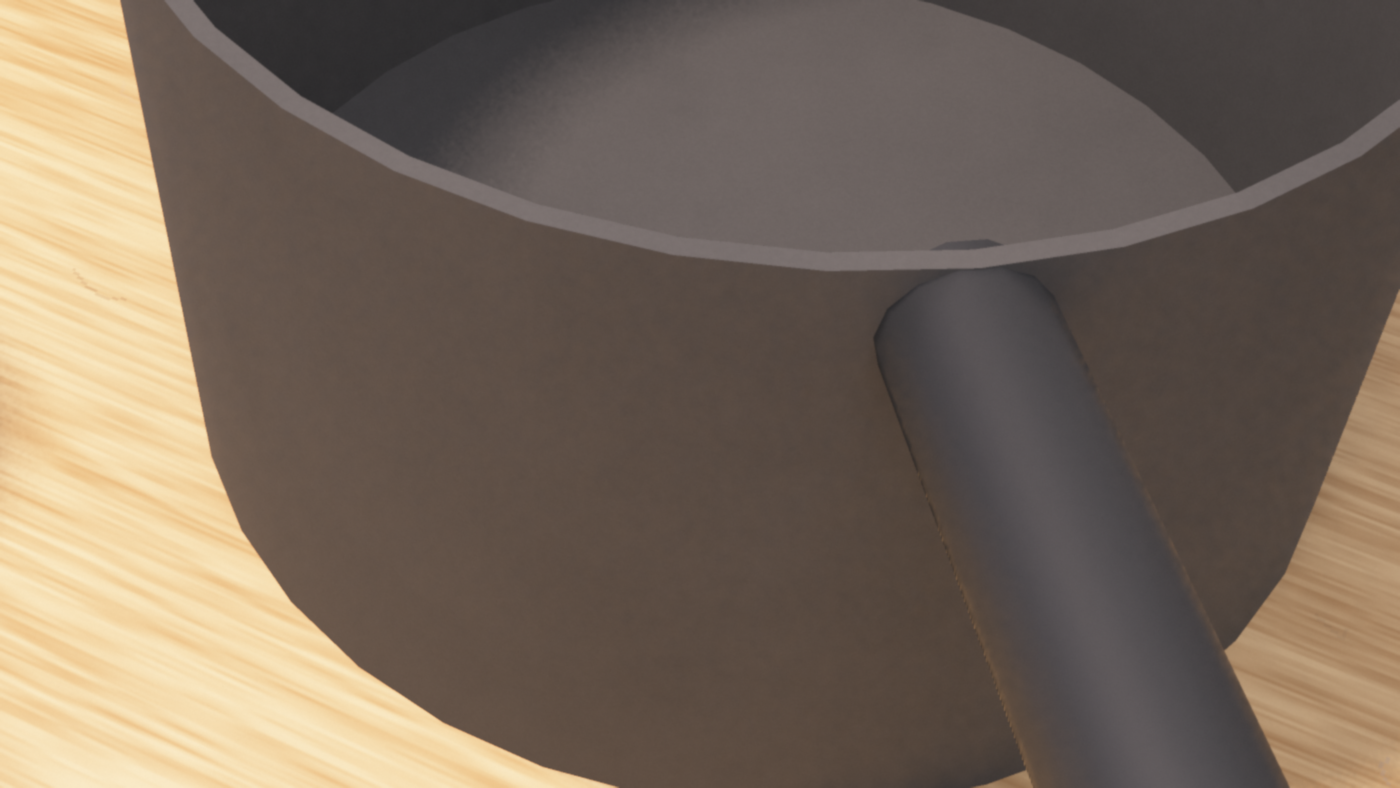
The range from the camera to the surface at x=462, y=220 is 288 mm.
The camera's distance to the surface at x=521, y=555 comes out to 332 mm.
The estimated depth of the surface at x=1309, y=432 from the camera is 351 mm.
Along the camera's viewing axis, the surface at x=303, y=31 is 440 mm out.
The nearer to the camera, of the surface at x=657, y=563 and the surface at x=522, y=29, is the surface at x=657, y=563.
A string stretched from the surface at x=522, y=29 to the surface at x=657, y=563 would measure 182 mm.
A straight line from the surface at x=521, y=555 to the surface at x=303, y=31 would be 145 mm long.
